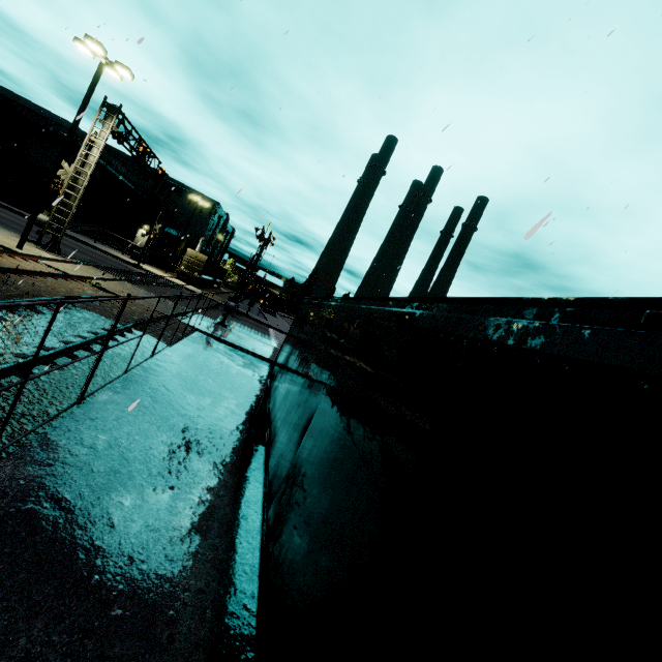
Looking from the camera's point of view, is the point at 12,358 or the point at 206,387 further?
the point at 206,387

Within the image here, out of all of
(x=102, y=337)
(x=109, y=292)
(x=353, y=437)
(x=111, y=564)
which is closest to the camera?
(x=353, y=437)

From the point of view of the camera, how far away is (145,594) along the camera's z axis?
3.66 meters

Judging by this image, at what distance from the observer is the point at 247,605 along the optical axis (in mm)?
4086

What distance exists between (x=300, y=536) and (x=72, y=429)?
4663mm

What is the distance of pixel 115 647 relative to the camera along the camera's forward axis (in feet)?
10.1

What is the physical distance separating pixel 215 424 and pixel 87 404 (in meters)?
3.01

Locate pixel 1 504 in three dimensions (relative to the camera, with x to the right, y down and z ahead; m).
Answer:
(-3.53, 1.86, 3.55)

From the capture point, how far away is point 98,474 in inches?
185

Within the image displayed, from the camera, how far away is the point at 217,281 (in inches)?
2299

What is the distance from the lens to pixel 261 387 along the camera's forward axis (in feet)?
44.8

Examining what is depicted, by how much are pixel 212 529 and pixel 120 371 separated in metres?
4.84

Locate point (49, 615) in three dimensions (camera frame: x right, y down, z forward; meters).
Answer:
(-2.59, 2.62, 3.04)

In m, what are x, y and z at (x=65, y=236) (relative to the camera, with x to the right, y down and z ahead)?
(-26.20, -9.35, 32.69)

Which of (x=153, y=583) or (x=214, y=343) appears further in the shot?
(x=214, y=343)

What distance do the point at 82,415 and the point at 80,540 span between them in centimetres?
260

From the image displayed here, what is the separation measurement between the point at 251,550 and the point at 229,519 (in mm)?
664

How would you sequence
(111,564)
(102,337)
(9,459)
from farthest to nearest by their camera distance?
(102,337) > (9,459) > (111,564)

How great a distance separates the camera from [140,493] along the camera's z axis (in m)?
4.97

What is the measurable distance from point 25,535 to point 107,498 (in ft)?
3.61

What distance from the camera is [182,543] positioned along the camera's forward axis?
453 cm

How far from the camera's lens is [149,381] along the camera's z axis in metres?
8.35

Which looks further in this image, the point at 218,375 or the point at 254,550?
the point at 218,375
